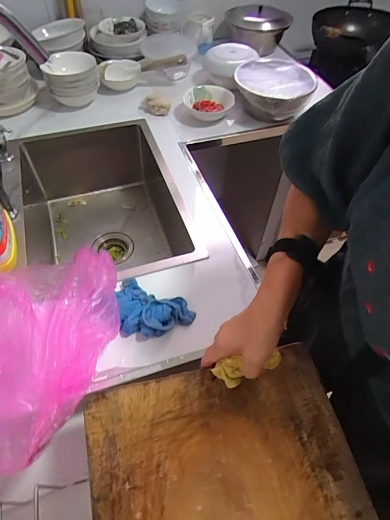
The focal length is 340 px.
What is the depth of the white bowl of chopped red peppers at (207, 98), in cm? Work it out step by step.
Opposite edges: (182, 101), (235, 101)
Real span ≈ 14.1 cm
Span in the image = 235 - 182 = 53 px
Depth = focal length * real span / span in the image = 340 * 14.1 / 53 = 90.5 cm
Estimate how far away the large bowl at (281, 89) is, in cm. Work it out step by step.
Opposite edges: (234, 80), (317, 80)
Real span ≈ 22.5 cm
Span in the image = 317 - 234 = 83 px
Depth = focal length * real span / span in the image = 340 * 22.5 / 83 = 92.2 cm
